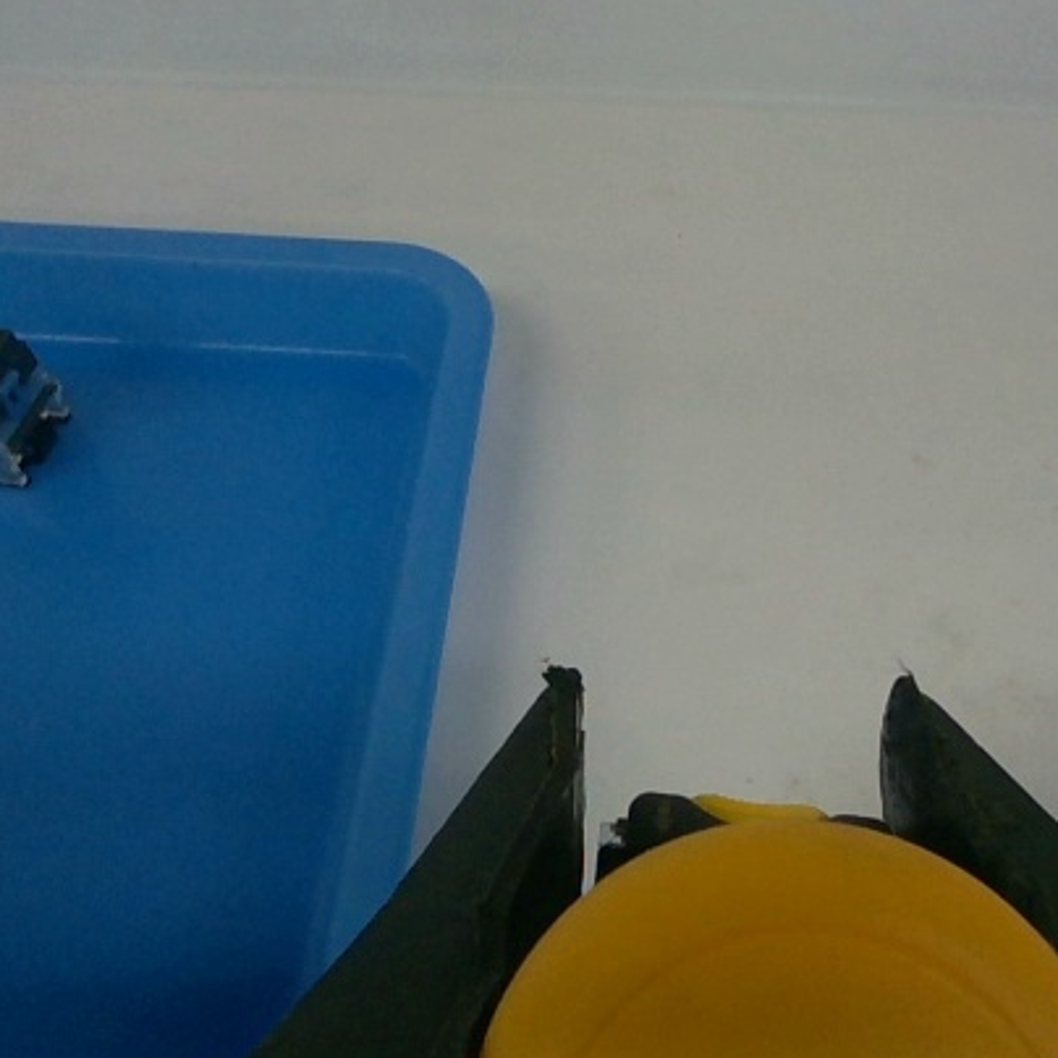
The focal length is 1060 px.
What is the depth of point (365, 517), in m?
0.303
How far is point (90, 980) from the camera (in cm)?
22.9
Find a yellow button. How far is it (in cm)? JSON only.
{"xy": [760, 954], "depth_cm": 6.1}
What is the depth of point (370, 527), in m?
0.301
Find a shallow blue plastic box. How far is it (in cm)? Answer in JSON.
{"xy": [108, 705], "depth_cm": 26.6}
